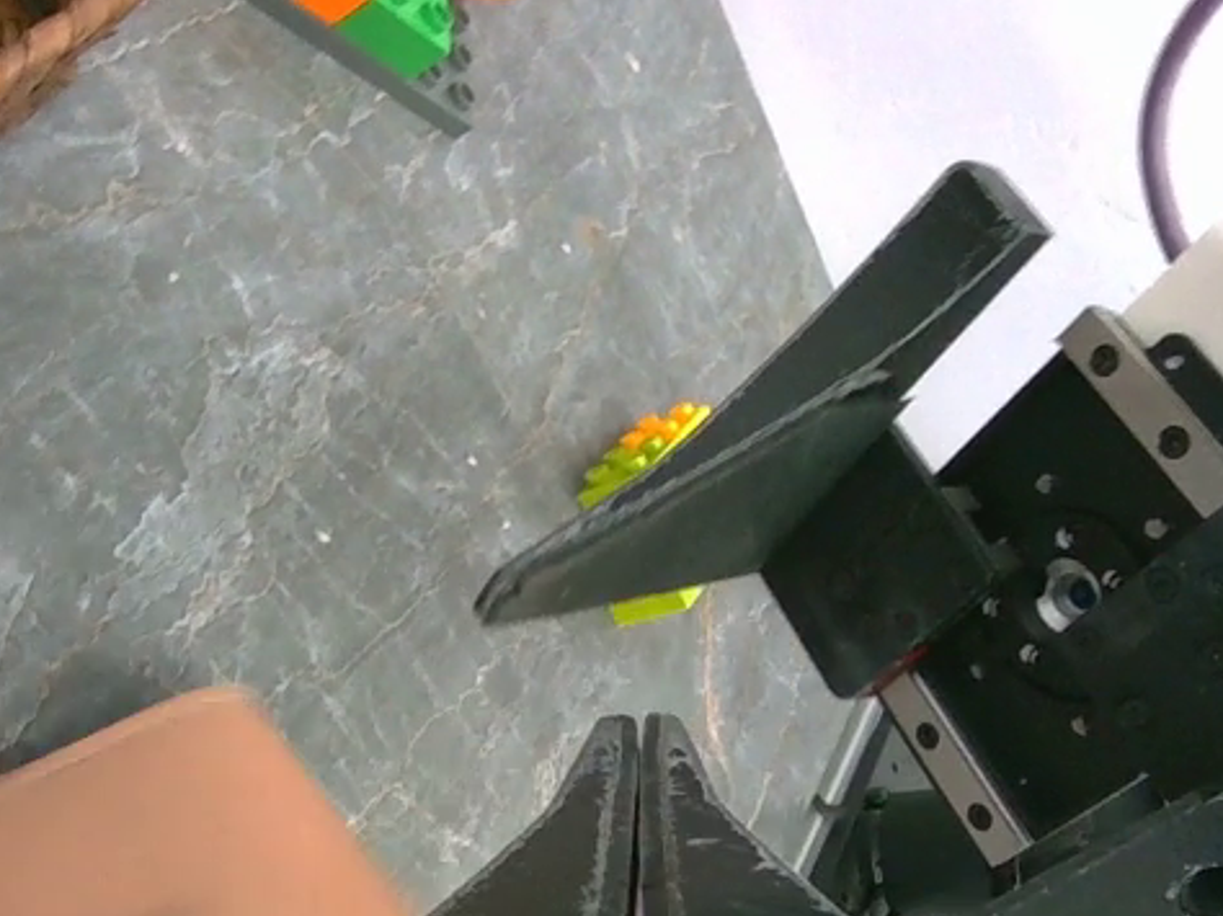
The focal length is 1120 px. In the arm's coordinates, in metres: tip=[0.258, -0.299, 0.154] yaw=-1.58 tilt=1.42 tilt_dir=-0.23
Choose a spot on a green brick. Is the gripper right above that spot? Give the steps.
Green brick: pixel (388, 39)
Where the gripper would land: (138, 850)
Error right in the image: about 0.033 m
Error up in the image: about 0.253 m
Image right, in the arm's axes = (cos(yaw), sin(yaw)) = (cos(-1.58), sin(-1.58)) = (-0.009, -1.000)
Image up, in the arm's axes = (-sin(yaw), cos(yaw)) = (1.000, -0.009)
Move = error right * image right + error up * image up = 0.033 * (-0.009, -1.000) + 0.253 * (1.000, -0.009) = (0.253, -0.035) m
Target = tip + move = (0.258, -0.299) + (0.253, -0.035) = (0.511, -0.334) m
Length of the move = sqrt(0.253^2 + (-0.035)^2) = 0.255 m
Lined up (within 0.02 m)? 0.255 >= 0.02, so no
